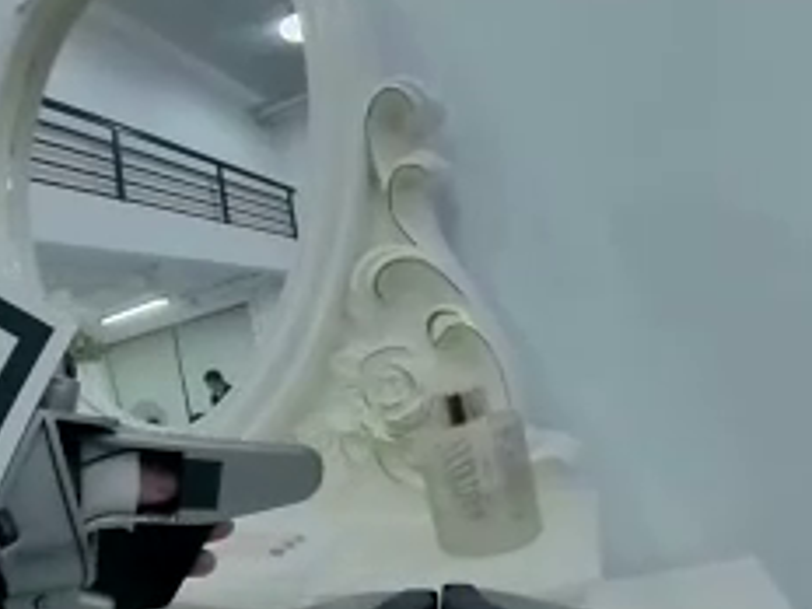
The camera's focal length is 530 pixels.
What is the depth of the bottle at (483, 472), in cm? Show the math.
True size ~ 6.4 cm
Opposite edges: (424, 487), (529, 461)
Size in the image = sqrt((529 - 424)**2 + (487 - 461)**2) = 108 px
Distance = focal length * true size / size in the image = 530 * 6.4 / 108 = 31.4 cm
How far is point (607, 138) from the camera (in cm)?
40.6
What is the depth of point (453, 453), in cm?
30.1
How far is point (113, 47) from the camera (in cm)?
54.3
